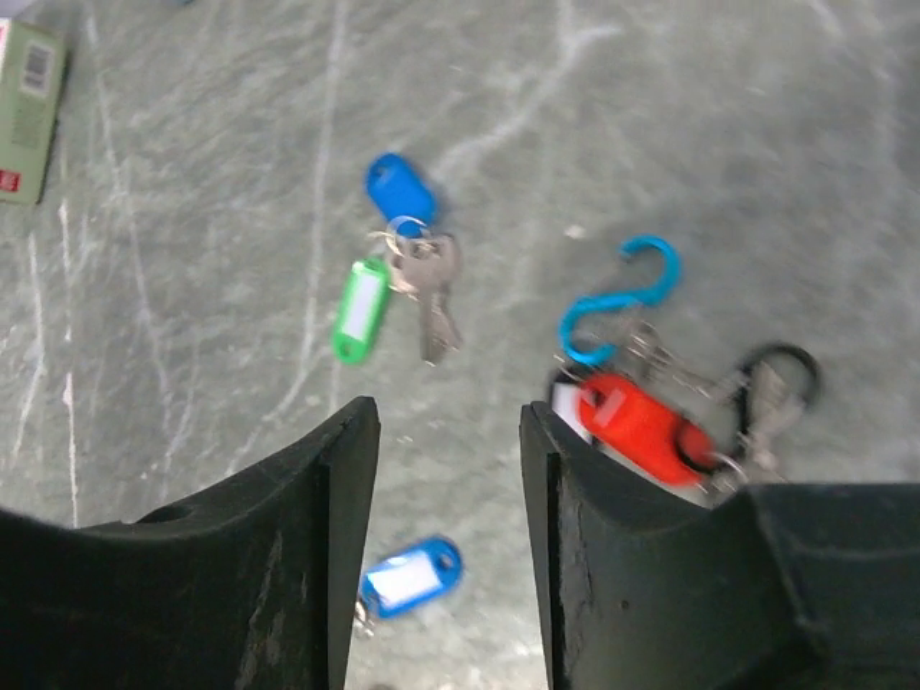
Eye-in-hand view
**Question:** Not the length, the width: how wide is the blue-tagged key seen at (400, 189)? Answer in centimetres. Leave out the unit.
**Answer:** 2.3

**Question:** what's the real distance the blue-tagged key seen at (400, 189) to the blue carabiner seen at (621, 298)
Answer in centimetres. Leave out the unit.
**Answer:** 10.7

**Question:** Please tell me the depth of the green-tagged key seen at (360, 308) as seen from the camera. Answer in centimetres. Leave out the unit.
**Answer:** 25.2

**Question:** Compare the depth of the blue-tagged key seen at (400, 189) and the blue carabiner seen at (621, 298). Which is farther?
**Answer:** blue-tagged key

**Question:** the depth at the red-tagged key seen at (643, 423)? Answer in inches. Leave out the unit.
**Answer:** 7.5

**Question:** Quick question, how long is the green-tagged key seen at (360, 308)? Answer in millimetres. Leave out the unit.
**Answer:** 49

